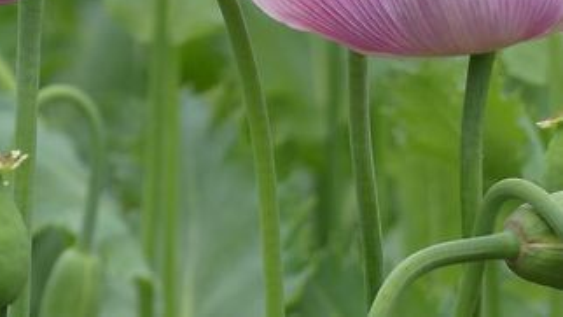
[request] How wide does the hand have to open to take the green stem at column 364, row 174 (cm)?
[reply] roughly 0.5cm
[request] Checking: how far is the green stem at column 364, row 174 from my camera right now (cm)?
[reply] roughly 89.6cm
